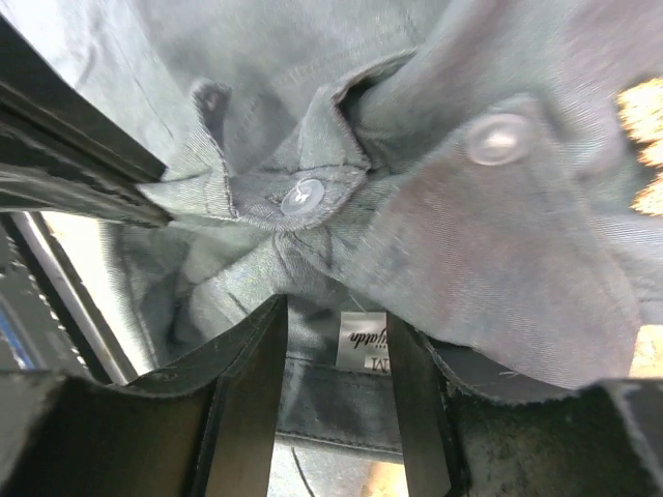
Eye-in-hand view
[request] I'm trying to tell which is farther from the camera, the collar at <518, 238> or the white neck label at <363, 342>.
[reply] the white neck label
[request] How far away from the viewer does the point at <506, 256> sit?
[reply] ~10.4 cm
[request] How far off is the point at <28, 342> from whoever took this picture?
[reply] ~29.1 cm
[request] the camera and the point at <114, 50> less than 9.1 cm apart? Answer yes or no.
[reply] no
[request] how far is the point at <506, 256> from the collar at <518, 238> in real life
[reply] ~0.6 cm
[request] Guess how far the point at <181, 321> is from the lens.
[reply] ~16.0 cm
